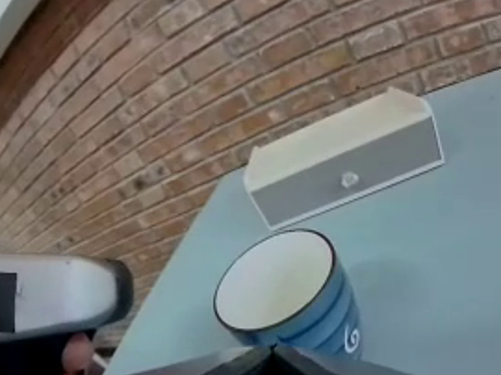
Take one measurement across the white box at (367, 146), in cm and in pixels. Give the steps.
Physical size ≈ 23.3 cm
Edge pixels: (250, 193), (432, 120)
Apparent size = √((432 − 250)² + (193 − 120)²) = 196 px
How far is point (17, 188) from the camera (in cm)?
89.4
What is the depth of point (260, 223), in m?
0.41
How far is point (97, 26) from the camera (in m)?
0.56
